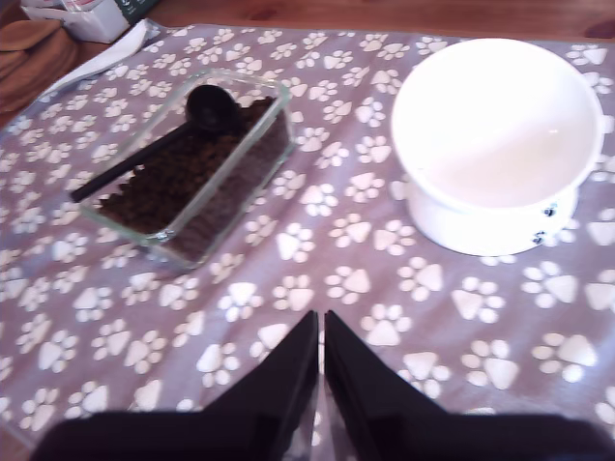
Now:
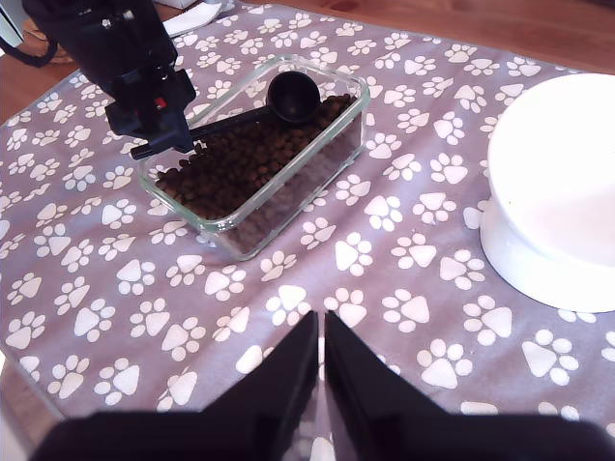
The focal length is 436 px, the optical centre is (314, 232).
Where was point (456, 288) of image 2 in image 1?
[390, 255]
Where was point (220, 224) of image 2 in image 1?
[161, 236]
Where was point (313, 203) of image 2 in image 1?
[254, 203]
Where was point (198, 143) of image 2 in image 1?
[136, 166]
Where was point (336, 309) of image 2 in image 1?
[285, 296]
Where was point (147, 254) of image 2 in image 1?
[101, 280]
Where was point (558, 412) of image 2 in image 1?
[489, 347]
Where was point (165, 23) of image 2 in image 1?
[95, 59]
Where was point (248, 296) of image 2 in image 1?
[201, 300]
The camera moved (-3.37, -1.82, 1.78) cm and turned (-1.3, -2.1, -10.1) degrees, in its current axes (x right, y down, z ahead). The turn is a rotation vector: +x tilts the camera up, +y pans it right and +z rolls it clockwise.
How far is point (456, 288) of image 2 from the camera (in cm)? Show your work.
In image 1: (390, 255)
Lens distortion: small
Corrected for the turn = (390, 255) rotated by (1.3, 2.1, 10.1) degrees = (402, 260)
Disparity in x = 402 - 456 = -54 px
Pixels from centre = 402 - 314 = 88 px
Depth = (focal length * move right - pixels from centre * move ahead) / disparity = (436 * (-3.37) - 88 * 1.78) / (-54) = (-1469.32 - 156.64) / (-54) = -1625.96 / (-54) = 30.1 cm
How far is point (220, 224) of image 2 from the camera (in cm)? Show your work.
In image 1: (161, 236)
Lens distortion: small
Corrected for the turn = (161, 236) rotated by (1.3, 2.1, 10.1) degrees = (181, 201)
Disparity in x = 181 - 220 = -39 px
Pixels from centre = 181 - 314 = -133 px
Depth = (focal length * move right - pixels from centre * move ahead) / disparity = (436 * (-3.37) - (-133) * 1.78) / (-39) = (-1469.32 - (-236.74)) / (-39) = -1232.58 / (-39) = 31.6 cm
